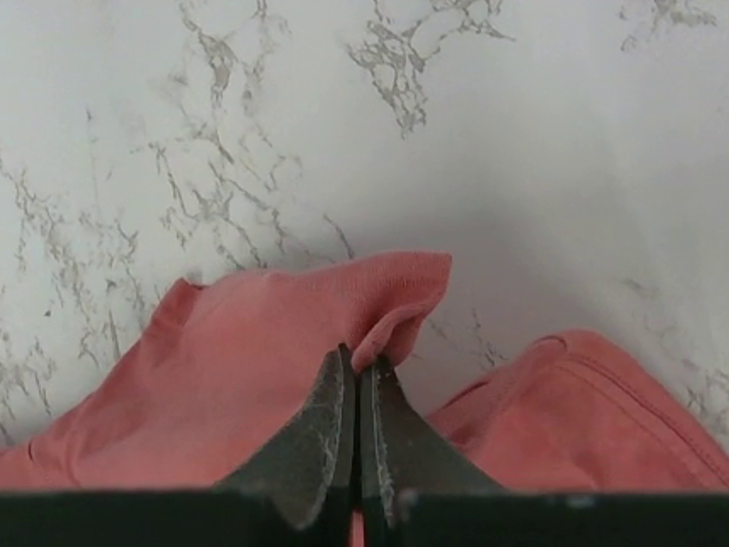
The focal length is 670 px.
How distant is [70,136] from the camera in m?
0.317

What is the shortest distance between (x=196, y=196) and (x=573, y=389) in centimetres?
17.7

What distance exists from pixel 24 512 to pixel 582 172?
241 mm

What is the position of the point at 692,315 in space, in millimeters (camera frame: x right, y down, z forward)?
(116, 15, 233)

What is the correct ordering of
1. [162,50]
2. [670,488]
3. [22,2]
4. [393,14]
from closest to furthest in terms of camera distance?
[670,488], [393,14], [162,50], [22,2]

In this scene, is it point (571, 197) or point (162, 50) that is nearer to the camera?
point (571, 197)

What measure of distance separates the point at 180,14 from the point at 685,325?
25.1 centimetres

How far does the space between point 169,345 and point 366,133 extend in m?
0.120

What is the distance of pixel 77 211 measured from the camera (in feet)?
1.025

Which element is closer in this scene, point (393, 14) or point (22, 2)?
point (393, 14)

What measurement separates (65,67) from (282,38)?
114 mm

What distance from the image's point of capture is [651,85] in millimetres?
244

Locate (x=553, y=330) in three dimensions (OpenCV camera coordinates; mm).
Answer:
(70, 21, 246)

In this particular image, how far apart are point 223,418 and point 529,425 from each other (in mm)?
110

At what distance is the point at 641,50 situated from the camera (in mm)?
246

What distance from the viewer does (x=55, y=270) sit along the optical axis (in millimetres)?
313

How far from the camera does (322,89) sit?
0.281 metres

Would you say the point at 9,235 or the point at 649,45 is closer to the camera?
the point at 649,45

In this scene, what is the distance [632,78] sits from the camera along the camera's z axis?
0.246 metres

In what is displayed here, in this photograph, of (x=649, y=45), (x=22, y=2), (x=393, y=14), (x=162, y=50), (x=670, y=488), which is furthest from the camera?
(x=22, y=2)

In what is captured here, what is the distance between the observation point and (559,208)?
0.250 m

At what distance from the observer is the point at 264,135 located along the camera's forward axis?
288mm

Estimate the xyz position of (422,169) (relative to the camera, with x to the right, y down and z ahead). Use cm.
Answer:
(2.3, -4.2, 26.6)
